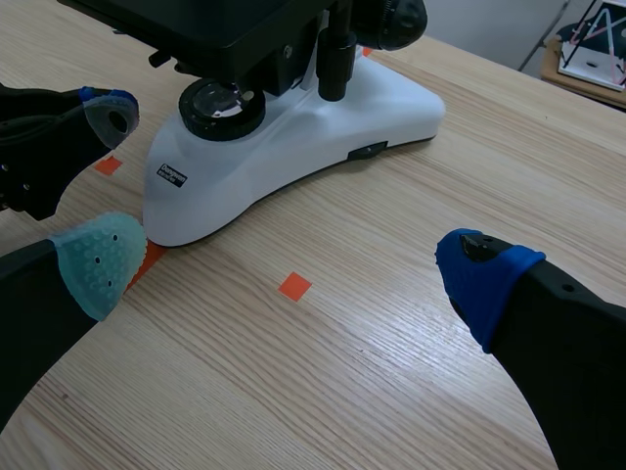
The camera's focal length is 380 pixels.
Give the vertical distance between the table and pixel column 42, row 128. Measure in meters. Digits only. 0.129
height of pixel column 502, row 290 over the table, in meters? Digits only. 0.203
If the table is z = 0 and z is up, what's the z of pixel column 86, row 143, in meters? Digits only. 0.116
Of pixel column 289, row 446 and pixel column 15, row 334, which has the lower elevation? pixel column 289, row 446
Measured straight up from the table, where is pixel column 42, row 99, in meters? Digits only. 0.120
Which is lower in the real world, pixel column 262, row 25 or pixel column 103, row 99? pixel column 103, row 99
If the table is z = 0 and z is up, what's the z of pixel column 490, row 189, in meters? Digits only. 0.000
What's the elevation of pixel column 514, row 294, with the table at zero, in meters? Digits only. 0.204
